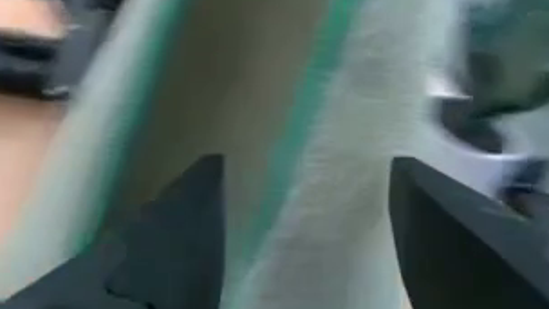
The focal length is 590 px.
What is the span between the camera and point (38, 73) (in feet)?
1.614

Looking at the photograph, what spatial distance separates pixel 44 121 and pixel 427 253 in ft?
1.443

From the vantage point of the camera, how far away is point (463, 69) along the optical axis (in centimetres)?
48.5

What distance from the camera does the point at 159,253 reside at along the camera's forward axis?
7.2 cm

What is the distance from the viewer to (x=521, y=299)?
7.0cm

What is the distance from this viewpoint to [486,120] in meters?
0.519

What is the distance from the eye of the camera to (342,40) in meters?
0.108

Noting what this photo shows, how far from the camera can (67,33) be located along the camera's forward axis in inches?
21.21

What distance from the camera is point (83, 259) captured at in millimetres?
67

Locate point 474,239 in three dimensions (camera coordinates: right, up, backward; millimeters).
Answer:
(26, -11, -79)

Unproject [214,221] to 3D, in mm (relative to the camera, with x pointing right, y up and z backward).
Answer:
(-9, -10, -89)

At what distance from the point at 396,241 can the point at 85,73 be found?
42.6cm

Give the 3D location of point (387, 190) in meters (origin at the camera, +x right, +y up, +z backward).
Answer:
(0.020, -0.006, -0.110)

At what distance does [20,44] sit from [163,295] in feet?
1.643

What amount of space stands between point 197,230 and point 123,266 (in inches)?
0.75

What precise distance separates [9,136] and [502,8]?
0.393 m

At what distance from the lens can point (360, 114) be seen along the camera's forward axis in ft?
0.366
